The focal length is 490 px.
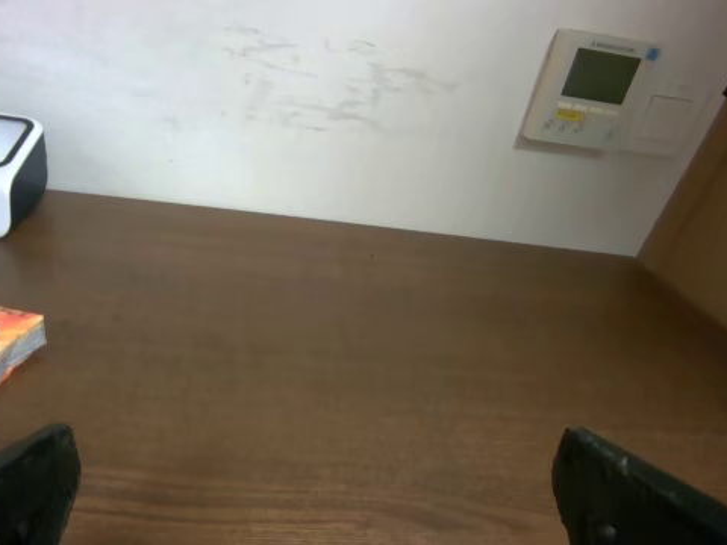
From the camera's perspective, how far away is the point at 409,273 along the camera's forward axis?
562mm

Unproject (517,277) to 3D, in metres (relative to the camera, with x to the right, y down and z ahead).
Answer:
(0.182, 0.006, 0.611)

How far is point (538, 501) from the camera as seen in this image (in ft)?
1.04

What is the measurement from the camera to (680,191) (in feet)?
2.37

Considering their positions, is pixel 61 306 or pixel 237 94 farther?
pixel 237 94

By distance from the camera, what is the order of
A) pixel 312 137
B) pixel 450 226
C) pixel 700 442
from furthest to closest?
pixel 450 226 > pixel 312 137 > pixel 700 442

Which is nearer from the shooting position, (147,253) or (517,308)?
(147,253)

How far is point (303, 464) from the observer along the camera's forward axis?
0.981 ft

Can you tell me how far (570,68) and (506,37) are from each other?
0.306ft

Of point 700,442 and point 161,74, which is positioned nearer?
point 700,442

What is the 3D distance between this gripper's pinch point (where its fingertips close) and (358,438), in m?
0.25

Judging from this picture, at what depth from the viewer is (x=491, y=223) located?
0.70 meters

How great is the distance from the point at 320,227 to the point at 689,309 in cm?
46.4

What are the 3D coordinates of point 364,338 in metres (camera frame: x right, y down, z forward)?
(-0.001, 0.057, 0.430)

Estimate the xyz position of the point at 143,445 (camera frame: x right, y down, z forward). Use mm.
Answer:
(-132, 104, 281)

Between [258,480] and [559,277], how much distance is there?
48.3cm

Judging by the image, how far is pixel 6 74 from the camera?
1.610 ft

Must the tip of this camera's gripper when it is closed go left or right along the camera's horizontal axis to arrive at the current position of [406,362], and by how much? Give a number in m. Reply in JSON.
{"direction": "right", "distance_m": 0.044}

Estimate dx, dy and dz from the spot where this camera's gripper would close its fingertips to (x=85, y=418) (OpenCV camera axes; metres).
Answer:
(-0.163, 0.056, 0.194)

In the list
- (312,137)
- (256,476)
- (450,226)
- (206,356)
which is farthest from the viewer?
(450,226)

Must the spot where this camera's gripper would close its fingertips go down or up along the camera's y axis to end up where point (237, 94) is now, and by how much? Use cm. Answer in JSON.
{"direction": "up", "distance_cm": 23.8}

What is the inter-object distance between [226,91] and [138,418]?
0.39 m

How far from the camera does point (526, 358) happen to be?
46.2 centimetres

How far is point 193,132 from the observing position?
0.56 metres

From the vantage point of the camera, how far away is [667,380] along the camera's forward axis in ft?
1.58

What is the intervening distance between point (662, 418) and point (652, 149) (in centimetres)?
41.2

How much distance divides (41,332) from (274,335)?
172 mm
